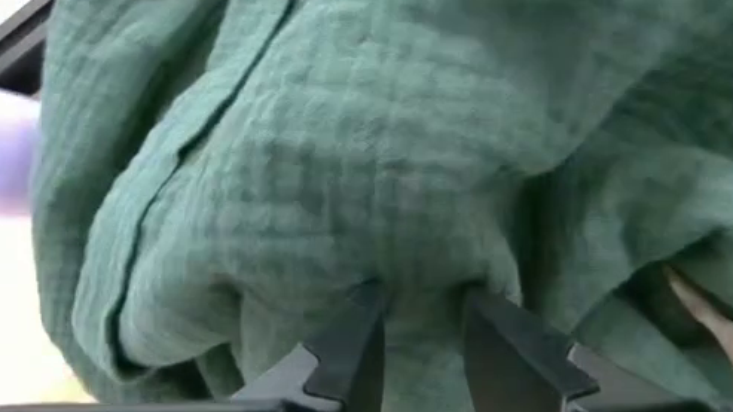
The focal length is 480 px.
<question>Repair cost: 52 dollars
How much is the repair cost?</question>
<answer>The repair cost is 52 dollars.</answer>
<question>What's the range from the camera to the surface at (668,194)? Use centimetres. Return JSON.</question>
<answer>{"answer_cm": 10.3}</answer>
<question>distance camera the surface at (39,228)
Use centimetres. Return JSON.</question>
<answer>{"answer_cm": 16.5}</answer>
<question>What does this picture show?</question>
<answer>It shows a close-up of crumpled green fabric with a stitched edge, with two dark gripper fingers reaching in at the bottom.</answer>
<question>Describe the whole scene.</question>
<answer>Rumpled green cloth with a crinkled, grid-like texture fills most of the view. Two dark gripper fingers come in from the bottom edge. At the left there is a bright area with a blurry purple patch and a dark object in the upper corner.</answer>
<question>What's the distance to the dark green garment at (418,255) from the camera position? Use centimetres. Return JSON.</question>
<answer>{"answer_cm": 9.8}</answer>
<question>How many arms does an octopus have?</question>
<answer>Eight arms</answer>
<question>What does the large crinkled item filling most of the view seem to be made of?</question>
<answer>It seems to be made of a soft woven fabric, perhaps cotton gauze.</answer>
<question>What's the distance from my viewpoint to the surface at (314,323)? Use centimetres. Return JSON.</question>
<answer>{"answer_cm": 10.8}</answer>
